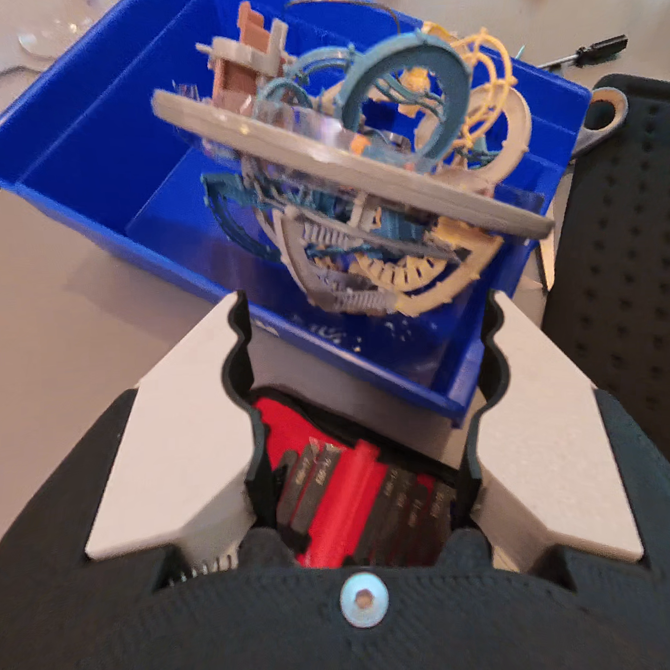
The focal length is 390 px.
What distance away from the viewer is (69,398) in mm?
278

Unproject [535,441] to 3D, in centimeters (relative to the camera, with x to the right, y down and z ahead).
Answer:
(3.9, 2.0, 7.2)

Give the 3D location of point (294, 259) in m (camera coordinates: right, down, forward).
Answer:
(-0.020, -0.040, 0.207)

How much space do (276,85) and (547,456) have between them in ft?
0.57

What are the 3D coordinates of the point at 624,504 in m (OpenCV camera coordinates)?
(0.048, 0.028, 0.060)

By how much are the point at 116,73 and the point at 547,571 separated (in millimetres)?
334

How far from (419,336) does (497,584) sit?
0.783ft

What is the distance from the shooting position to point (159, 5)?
0.873 ft

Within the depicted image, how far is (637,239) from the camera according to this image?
27.5 cm

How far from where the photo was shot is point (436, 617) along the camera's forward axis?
4.7cm

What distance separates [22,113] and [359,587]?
285 millimetres

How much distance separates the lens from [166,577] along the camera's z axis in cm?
6.0

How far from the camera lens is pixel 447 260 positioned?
18.2 centimetres

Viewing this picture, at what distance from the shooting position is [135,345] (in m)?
0.29

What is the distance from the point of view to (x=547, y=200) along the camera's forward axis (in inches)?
10.03

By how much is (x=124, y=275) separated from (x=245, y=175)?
162mm

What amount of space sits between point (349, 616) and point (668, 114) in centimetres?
44.7

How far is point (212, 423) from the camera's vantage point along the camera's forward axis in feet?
0.27
